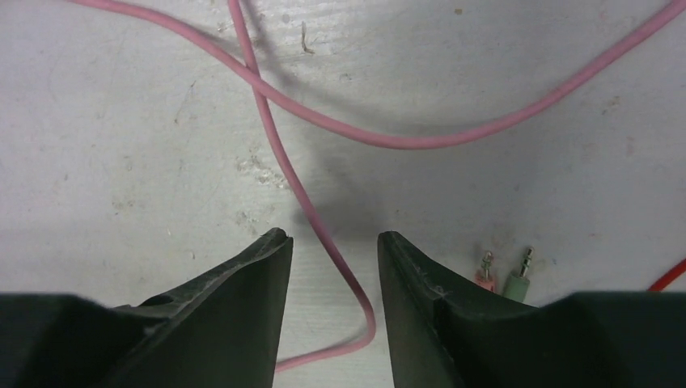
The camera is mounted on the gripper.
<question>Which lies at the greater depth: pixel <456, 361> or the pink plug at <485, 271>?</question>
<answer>The pink plug at <485, 271> is the farther one.</answer>
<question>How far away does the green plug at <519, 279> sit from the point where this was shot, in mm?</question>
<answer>Roughly 152 mm from the viewpoint.</answer>
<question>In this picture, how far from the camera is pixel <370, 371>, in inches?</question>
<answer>Pixel <370, 371> sits about 7.6 in away.</answer>
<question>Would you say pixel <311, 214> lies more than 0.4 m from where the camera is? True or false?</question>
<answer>false</answer>
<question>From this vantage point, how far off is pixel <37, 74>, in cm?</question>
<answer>Its depth is about 15.1 cm.</answer>
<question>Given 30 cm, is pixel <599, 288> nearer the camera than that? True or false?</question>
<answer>true</answer>
